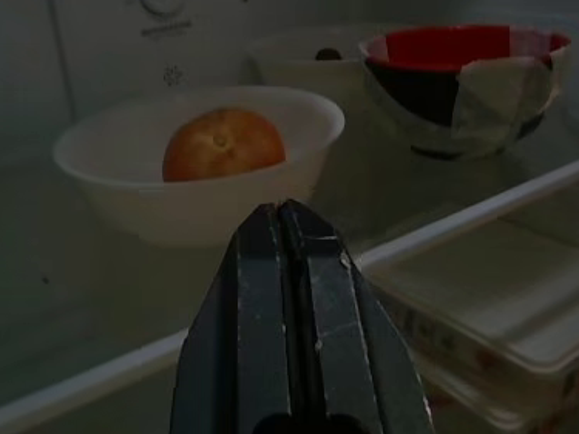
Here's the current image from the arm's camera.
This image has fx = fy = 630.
The depth at the spot at pixel column 329, row 322 is 3.0 in.
The depth at the spot at pixel column 82, row 11 is 18.3 in.
The depth at the spot at pixel column 128, row 14 is 19.2 in.
